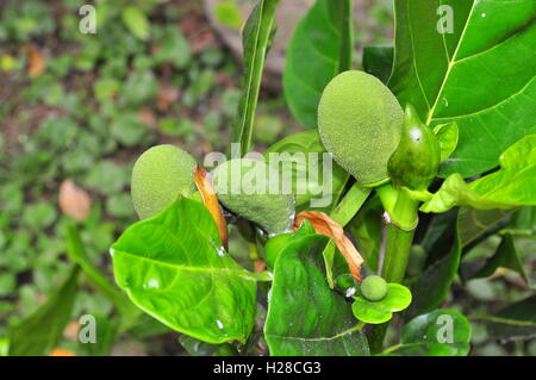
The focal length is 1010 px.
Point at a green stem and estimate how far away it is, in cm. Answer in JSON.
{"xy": [396, 249], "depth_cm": 55.5}
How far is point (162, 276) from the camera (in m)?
0.49
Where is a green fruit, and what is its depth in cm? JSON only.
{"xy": [360, 125], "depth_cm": 50.5}
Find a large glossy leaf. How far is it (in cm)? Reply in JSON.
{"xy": [186, 274], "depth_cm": 50.6}
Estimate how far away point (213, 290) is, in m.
0.52
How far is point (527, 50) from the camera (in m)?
0.55
